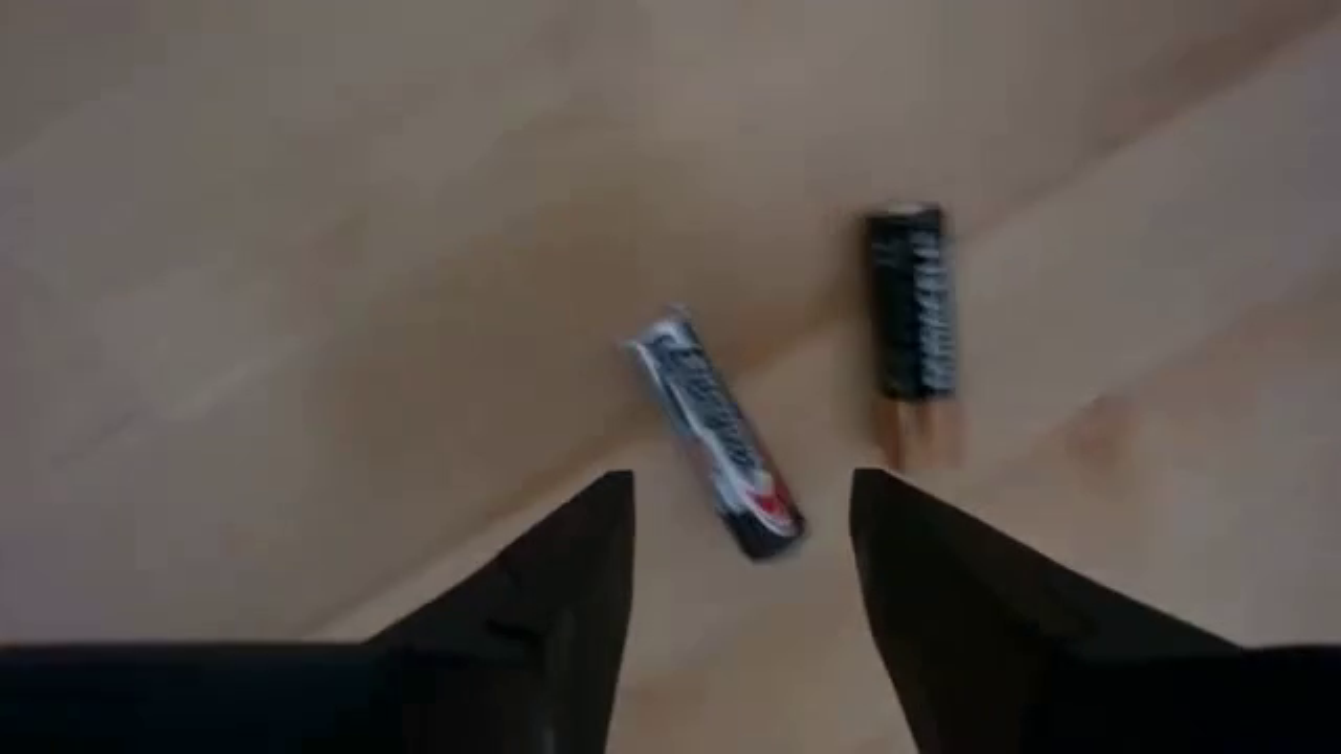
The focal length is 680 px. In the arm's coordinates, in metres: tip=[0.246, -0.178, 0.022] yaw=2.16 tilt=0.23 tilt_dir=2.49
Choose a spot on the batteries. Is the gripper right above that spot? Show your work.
Batteries: pixel (719, 436)
Where the gripper would land: (712, 465)
Gap right in the picture ~ 0.002 m
Gap up in the picture ~ 0.006 m
Picture right, in the arm's axes = (cos(yaw), sin(yaw)) = (cos(2.16), sin(2.16)) = (-0.556, 0.831)
Picture up, in the arm's axes = (-sin(yaw), cos(yaw)) = (-0.831, -0.556)
Move = gap right * picture right + gap up * picture up = 0.002 * (-0.556, 0.831) + 0.006 * (-0.831, -0.556) = (-0.006, -0.002) m
Goal = tip + move = (0.246, -0.178) + (-0.006, -0.002) = (0.240, -0.180) m
Length of the move = sqrt((-0.006)**2 + (-0.002)**2) = 0.006 m
Lined up (within 0.02 m)? 0.006 < 0.02, so yes
